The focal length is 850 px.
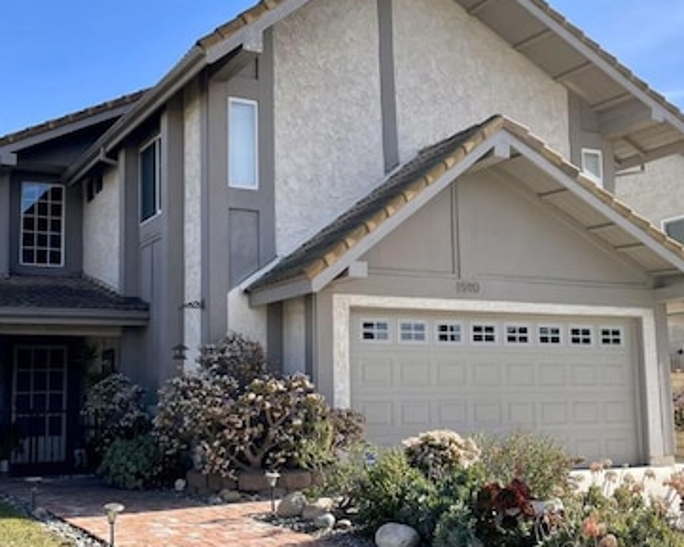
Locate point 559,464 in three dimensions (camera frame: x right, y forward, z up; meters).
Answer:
(2.26, 8.83, -1.99)

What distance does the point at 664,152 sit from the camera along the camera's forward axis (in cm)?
1682

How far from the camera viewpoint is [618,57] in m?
15.2

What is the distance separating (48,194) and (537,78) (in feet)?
32.4

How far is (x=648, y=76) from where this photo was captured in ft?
51.2

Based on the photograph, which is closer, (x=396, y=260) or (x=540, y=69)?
(x=396, y=260)

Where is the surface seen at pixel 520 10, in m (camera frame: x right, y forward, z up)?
(3.08, 14.99, 4.57)

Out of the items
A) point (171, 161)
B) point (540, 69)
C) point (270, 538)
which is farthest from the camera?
point (540, 69)

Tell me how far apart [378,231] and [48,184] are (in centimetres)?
863

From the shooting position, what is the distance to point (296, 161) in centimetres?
1349

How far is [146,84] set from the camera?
51.4 feet

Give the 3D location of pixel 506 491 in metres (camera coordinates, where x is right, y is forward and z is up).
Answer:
(1.36, 7.01, -1.80)

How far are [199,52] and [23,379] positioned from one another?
7510 mm

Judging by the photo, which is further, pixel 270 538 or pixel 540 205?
pixel 540 205

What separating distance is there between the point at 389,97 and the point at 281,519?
786cm

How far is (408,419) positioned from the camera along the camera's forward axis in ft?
41.1

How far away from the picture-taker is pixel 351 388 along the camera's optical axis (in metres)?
12.1

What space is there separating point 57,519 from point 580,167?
11.3 meters

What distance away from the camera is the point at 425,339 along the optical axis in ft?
42.3

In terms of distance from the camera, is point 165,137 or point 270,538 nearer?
point 270,538

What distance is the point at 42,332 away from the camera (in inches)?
554

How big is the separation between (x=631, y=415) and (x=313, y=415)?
6.22 meters

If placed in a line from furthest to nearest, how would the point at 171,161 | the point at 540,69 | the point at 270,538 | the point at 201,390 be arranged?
1. the point at 540,69
2. the point at 171,161
3. the point at 201,390
4. the point at 270,538
